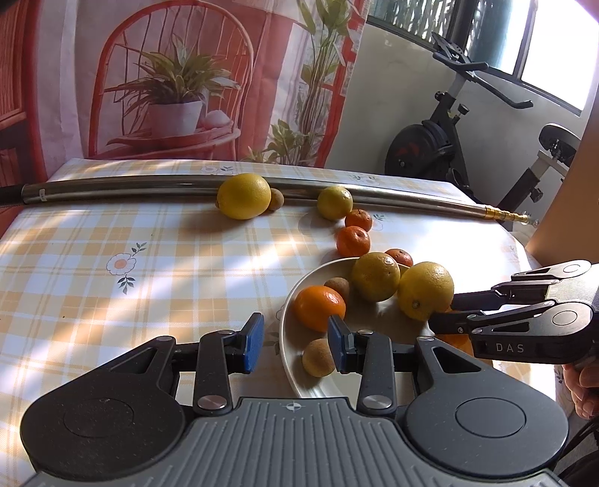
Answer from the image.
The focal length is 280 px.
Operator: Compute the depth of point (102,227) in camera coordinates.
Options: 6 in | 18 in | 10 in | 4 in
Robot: 10 in
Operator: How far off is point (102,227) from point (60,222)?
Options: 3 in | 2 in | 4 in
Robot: 3 in
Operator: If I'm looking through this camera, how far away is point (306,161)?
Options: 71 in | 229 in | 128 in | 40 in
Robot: 40 in
